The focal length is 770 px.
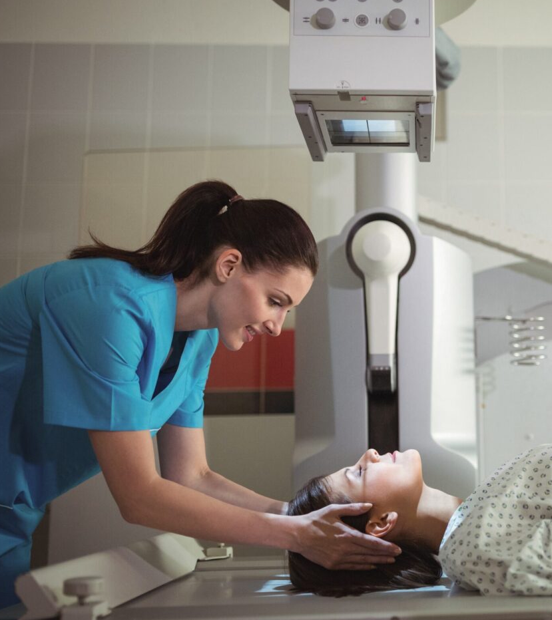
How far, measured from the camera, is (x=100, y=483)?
90.2 inches

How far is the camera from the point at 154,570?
134 cm

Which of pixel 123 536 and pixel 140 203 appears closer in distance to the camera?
pixel 123 536

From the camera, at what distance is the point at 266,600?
43.6 inches

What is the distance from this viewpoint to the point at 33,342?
128 cm

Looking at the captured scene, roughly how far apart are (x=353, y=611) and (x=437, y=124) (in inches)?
81.7

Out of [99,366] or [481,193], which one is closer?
[99,366]

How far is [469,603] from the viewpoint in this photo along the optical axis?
101 cm

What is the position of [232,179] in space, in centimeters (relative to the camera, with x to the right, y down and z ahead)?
(-15, -46, 269)

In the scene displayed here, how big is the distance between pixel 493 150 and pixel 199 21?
46.0 inches

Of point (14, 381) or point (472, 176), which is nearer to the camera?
point (14, 381)

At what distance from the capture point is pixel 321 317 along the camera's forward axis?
1843mm

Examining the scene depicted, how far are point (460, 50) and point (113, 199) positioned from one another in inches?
53.2

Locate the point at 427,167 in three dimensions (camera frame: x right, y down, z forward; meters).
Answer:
(0.53, -0.50, 2.70)

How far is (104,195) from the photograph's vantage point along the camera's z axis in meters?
2.70

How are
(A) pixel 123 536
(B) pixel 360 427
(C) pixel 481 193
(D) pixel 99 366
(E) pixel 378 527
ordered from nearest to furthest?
(D) pixel 99 366 → (E) pixel 378 527 → (B) pixel 360 427 → (A) pixel 123 536 → (C) pixel 481 193

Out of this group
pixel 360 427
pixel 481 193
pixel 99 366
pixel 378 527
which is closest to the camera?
pixel 99 366

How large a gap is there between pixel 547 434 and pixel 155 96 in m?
1.80

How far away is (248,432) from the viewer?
8.18 feet

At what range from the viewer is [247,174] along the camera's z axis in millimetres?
2697

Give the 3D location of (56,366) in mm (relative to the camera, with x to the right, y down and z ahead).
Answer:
(-333, 86, 1173)

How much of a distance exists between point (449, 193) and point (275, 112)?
2.24 ft

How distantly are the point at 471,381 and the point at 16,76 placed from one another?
6.54 feet
